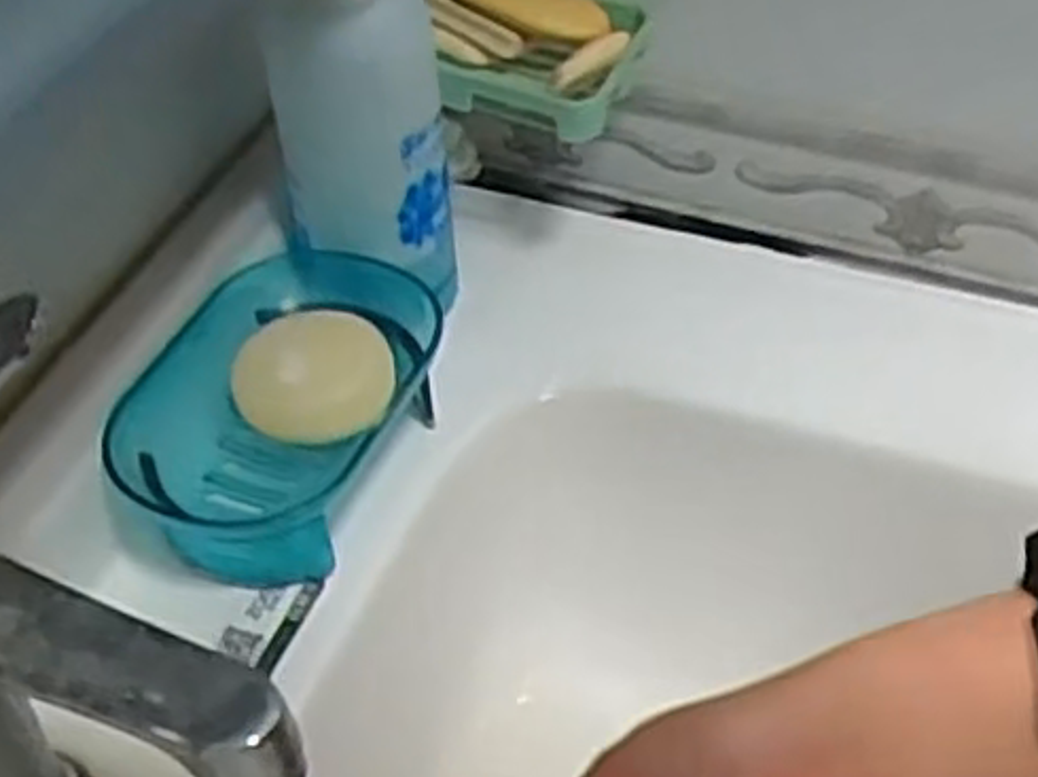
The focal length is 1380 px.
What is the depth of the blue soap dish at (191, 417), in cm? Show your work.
Endpoints: (359, 255), (182, 564)
Actual span ≈ 14.8 cm
Span in pixels = √((359 - 182)² + (564 - 255)²) = 356 px
Distance = focal length × actual span / span in pixels = 1380 × 14.8 / 356 = 57.4 cm
